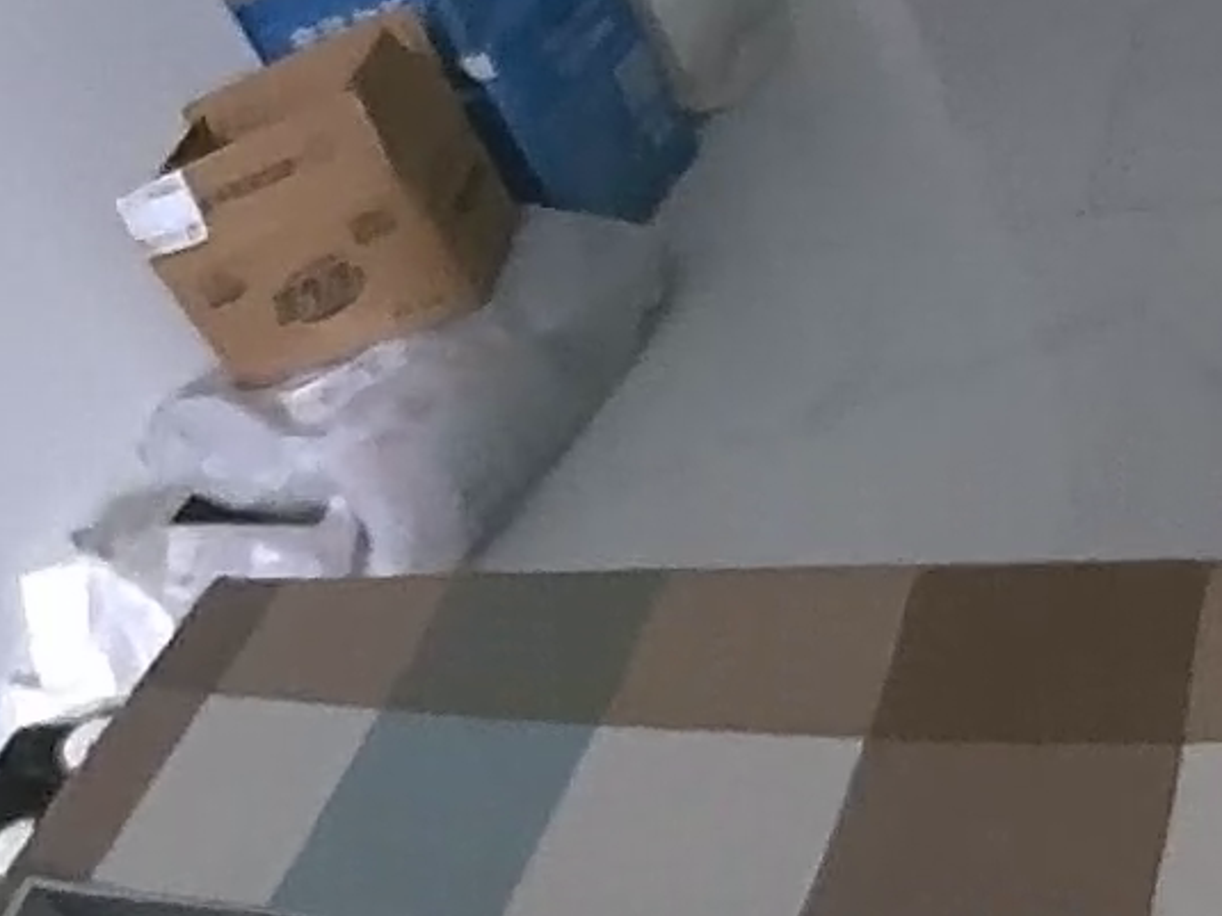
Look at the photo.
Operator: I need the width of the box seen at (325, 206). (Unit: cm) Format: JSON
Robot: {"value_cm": 29.0}
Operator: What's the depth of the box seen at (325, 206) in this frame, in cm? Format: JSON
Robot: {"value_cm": 109.8}
